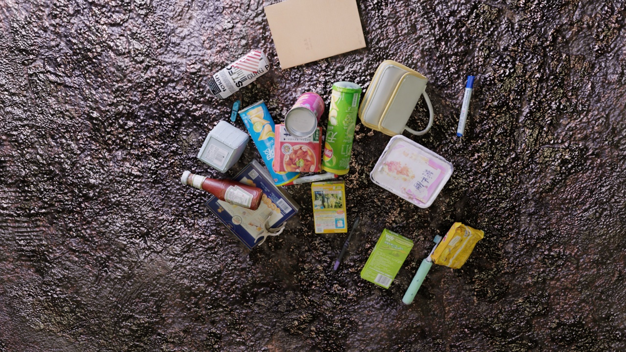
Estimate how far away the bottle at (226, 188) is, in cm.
113.5
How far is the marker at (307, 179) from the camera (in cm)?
117.5
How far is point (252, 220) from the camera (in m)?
1.175
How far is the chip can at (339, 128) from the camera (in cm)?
109.6
